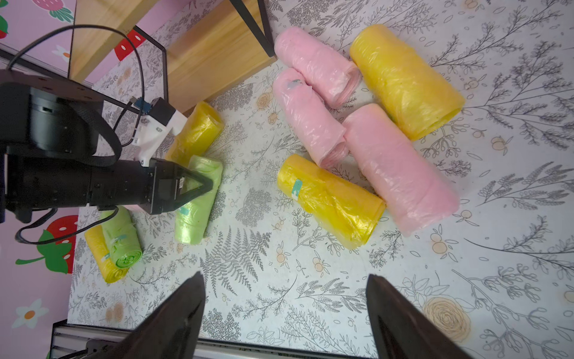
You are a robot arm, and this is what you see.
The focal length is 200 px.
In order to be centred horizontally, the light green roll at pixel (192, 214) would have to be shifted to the right.
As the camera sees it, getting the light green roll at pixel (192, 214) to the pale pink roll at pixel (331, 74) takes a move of 0.21 metres right, 0.18 metres up and 0.08 metres back.
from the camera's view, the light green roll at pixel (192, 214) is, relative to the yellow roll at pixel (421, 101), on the left.
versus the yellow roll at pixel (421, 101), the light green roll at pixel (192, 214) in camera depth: farther
